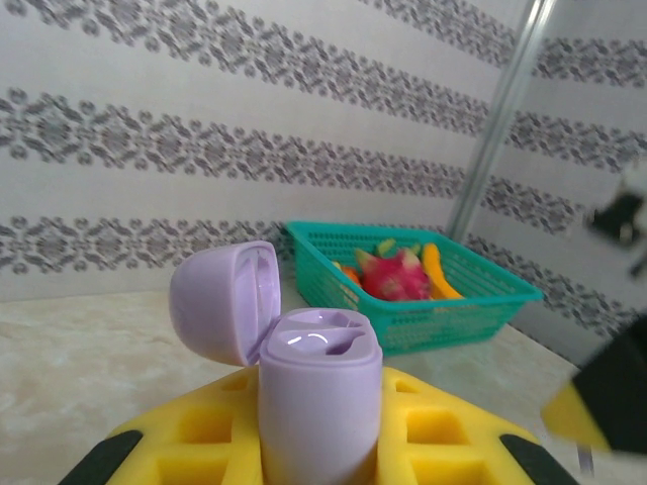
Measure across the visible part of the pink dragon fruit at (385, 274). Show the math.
Physical size ≈ 9.2 cm
Opposite edges: (363, 275), (426, 274)
Size in pixels = √((426 − 363)² + (275 − 274)²) = 63 px
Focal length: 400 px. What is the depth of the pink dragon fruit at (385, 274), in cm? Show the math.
Distance = focal length × physical size ÷ size in pixels = 400 × 9.2 ÷ 63 = 58.4 cm
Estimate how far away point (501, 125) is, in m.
0.803
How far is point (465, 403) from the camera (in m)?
0.072
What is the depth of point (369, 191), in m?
0.715
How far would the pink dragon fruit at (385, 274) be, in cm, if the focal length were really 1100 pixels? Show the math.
Distance = focal length × physical size ÷ size in pixels = 1100 × 9.2 ÷ 63 = 160.6 cm
